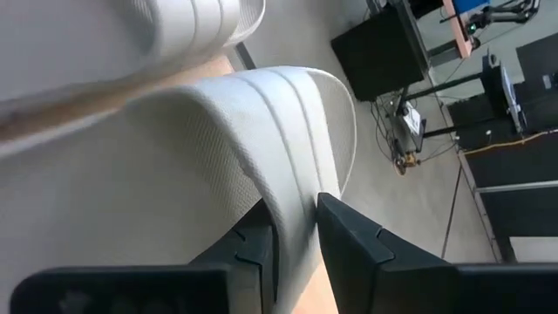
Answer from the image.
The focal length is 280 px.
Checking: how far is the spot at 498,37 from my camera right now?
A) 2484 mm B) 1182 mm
A

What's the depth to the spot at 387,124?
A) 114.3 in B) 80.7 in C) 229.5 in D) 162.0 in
A

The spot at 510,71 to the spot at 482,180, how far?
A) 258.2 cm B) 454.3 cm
A

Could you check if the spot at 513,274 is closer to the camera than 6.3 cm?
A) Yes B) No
A

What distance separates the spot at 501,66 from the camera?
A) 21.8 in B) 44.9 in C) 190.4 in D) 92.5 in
D

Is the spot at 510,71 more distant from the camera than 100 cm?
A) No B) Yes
B

